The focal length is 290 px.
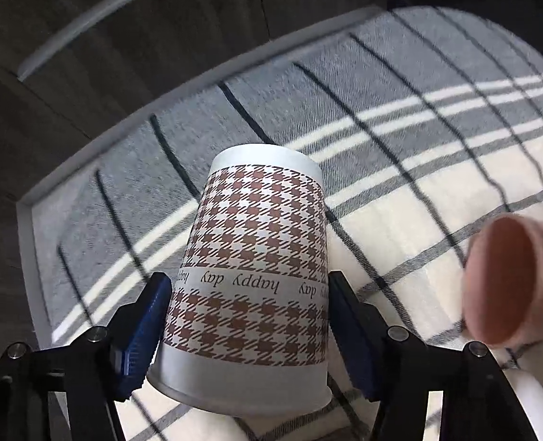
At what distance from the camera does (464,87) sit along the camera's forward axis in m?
0.192

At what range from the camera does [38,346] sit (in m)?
0.584

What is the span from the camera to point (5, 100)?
1.401ft

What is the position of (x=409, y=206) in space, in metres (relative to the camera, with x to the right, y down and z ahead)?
(0.091, -0.008, 0.177)

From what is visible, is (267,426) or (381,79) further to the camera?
(381,79)

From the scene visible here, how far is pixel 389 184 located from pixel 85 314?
243 millimetres

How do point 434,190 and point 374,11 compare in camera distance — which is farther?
point 374,11

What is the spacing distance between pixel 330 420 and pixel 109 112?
813 millimetres

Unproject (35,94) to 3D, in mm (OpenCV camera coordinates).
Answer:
(-552, -293, 475)

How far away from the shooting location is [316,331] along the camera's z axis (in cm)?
9.1

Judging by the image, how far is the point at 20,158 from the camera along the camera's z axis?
23.46 inches

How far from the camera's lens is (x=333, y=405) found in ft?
0.499

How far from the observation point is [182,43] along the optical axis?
0.593 m

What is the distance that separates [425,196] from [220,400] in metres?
0.172

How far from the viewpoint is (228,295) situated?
8.4cm

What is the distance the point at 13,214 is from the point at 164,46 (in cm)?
73.7

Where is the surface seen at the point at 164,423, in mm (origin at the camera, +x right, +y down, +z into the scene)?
(-70, 144, 159)

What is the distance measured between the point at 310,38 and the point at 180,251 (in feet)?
2.712

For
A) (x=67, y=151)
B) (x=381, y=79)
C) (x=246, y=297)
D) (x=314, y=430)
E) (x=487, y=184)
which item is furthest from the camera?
(x=67, y=151)

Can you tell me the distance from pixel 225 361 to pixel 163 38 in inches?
27.93

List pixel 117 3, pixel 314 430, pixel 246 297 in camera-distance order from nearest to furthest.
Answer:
pixel 246 297, pixel 314 430, pixel 117 3

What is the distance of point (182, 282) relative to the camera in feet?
0.306

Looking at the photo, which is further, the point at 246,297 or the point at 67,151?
the point at 67,151
